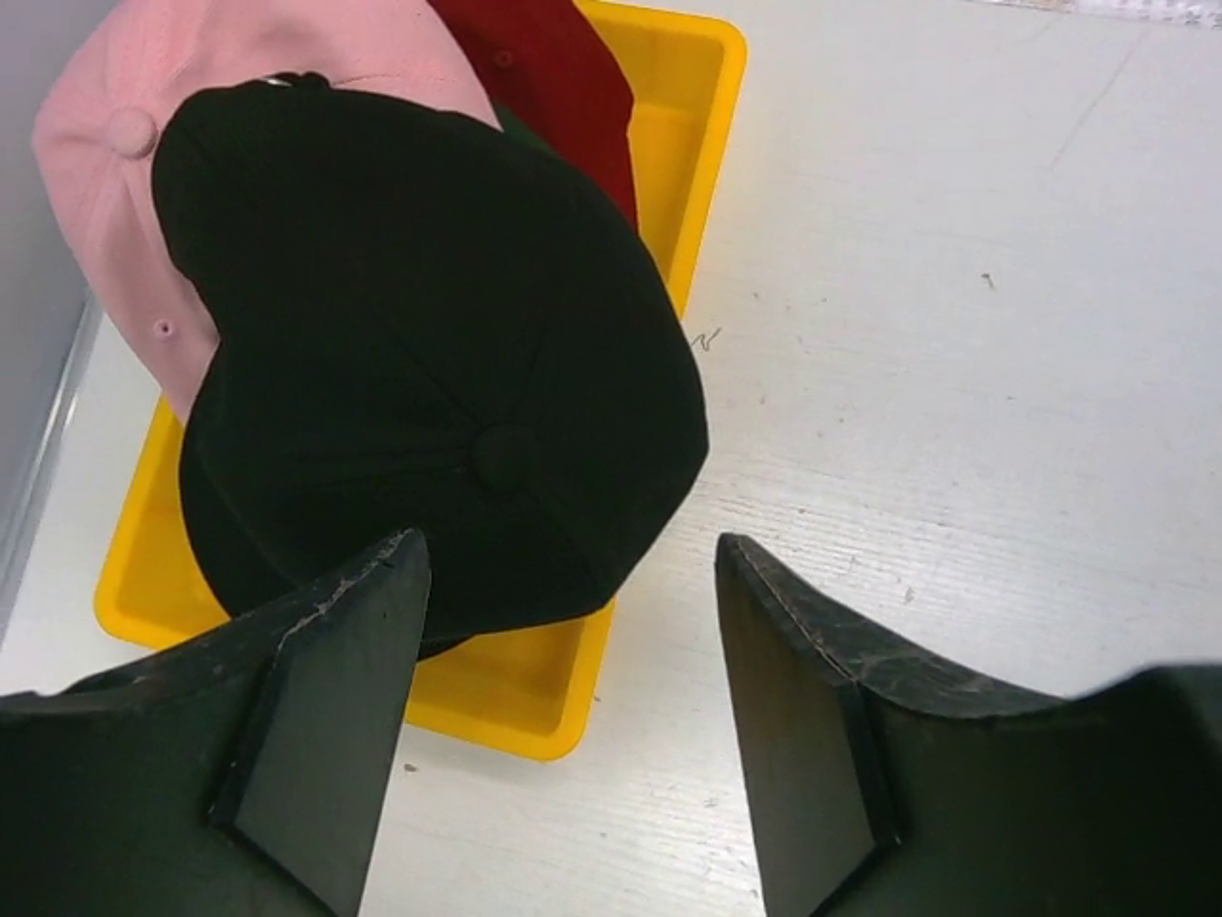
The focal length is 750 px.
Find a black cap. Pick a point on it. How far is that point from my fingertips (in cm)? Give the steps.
Where the fingertips would meet: pixel (569, 550), depth ≈ 14.9 cm
Black cap: pixel (455, 362), depth ≈ 17.8 cm
Ahead = object depth - fingertip depth = 17.8 - 14.9 = 2.9 cm
Right of the fingertips ≈ -2.8 cm
Down from the fingertips ≈ -4.1 cm
Straight-line distance = sqrt(ahead^2 + right^2 + down^2) = sqrt(2.9^2 + (-2.8)^2 + (-4.1)^2) = 5.7 cm
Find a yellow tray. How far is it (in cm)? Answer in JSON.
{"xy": [510, 692], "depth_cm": 38.8}
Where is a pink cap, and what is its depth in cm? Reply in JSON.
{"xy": [155, 52], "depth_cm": 23.1}
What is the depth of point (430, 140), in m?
0.199
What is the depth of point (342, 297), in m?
0.178
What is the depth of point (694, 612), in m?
0.398
